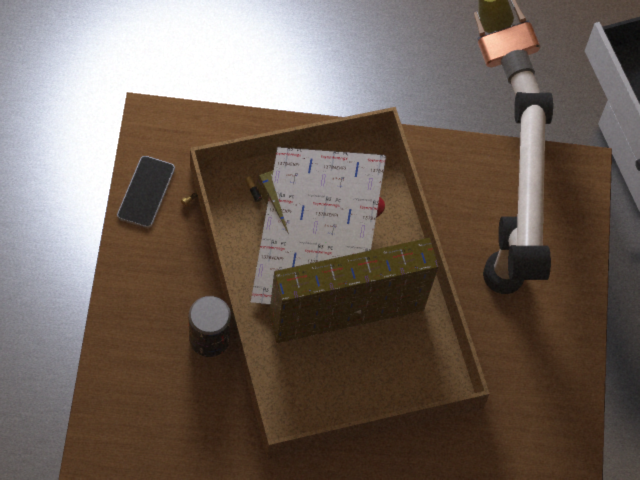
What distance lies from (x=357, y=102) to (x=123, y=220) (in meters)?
1.156

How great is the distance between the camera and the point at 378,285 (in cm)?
303.2

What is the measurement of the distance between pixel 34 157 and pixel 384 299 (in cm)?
134.9

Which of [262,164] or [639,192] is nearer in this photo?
[262,164]

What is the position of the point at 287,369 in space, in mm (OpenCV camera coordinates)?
(-58, 233, 3144)

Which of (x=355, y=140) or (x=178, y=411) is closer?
(x=178, y=411)

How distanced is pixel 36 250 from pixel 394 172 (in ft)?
3.535

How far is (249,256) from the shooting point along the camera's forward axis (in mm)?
3240

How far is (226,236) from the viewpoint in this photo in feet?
10.679

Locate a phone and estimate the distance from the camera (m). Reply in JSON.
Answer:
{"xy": [146, 192], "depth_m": 3.280}

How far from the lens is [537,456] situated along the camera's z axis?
3102 mm

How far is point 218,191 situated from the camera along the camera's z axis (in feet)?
10.814

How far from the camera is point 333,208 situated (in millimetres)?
3186

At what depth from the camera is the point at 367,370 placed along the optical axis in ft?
10.342

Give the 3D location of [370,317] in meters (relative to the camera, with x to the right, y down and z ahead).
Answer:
(0.092, 0.141, 3.169)

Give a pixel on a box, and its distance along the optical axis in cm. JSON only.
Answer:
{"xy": [352, 290], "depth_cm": 302.1}

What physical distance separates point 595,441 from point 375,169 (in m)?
0.629

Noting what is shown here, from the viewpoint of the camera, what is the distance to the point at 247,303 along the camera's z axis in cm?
319.7

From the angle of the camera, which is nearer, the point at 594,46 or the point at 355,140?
the point at 355,140
